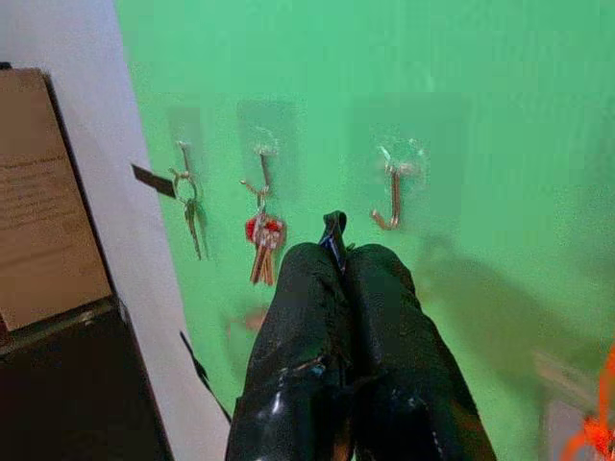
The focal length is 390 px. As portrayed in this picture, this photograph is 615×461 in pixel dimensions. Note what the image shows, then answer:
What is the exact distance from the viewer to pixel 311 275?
0.255 feet

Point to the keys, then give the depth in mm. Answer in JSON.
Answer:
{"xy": [332, 231], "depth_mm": 104}

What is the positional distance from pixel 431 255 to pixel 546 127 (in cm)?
6.2

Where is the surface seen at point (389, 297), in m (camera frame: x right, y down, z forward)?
(0.016, 0.014, 0.074)

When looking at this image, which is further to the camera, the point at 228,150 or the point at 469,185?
the point at 228,150

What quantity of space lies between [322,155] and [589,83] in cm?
10.7

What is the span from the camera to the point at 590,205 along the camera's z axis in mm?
108

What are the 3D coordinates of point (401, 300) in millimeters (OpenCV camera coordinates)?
(18, 14, 74)

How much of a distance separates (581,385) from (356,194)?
4.21 inches

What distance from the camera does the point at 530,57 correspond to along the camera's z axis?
0.354 ft

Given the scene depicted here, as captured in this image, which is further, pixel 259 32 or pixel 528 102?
pixel 259 32

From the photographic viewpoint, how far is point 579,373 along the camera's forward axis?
4.88 inches

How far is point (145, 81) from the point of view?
0.310 metres

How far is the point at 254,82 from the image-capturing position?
20.6 cm

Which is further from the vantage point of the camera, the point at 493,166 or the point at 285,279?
the point at 493,166

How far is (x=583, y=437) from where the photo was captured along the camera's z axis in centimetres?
12.8

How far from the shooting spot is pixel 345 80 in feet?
0.524

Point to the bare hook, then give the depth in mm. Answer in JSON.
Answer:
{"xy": [394, 196], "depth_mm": 158}

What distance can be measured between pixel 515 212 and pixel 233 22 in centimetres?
16.8
